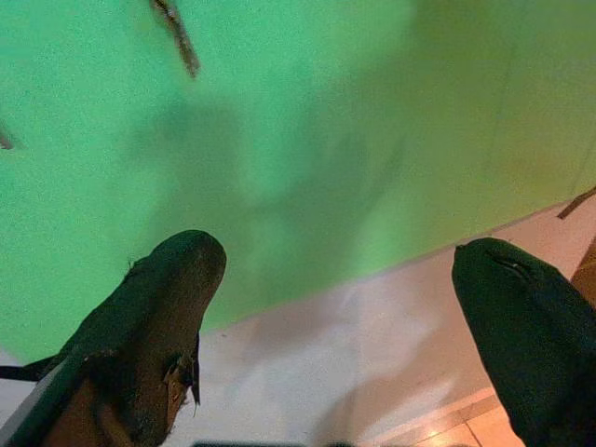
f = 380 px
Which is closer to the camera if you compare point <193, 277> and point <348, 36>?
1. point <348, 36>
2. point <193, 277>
2. point <193, 277>
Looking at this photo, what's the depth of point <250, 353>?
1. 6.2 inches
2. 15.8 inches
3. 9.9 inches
2. 15.8 inches
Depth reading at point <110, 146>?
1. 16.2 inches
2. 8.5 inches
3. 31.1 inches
2. 8.5 inches
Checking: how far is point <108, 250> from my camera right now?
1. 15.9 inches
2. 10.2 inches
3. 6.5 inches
2. 10.2 inches
